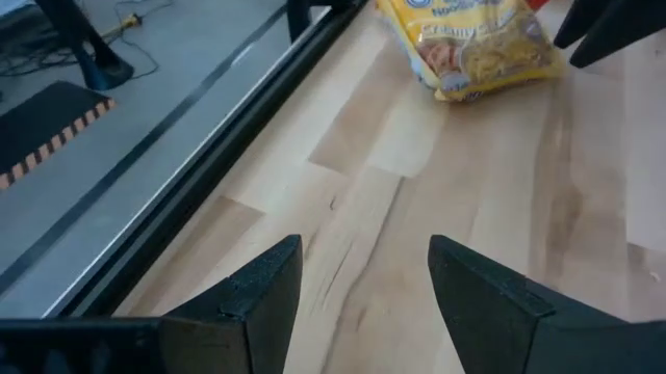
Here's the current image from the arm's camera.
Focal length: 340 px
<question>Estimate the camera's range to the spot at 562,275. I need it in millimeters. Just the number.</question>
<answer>199</answer>
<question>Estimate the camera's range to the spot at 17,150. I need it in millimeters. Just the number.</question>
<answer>1574</answer>
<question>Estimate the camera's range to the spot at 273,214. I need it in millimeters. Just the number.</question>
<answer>241</answer>
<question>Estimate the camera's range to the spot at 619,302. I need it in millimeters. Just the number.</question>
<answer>187</answer>
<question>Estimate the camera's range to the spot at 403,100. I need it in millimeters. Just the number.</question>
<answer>301</answer>
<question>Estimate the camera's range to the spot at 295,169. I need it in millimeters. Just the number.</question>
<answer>264</answer>
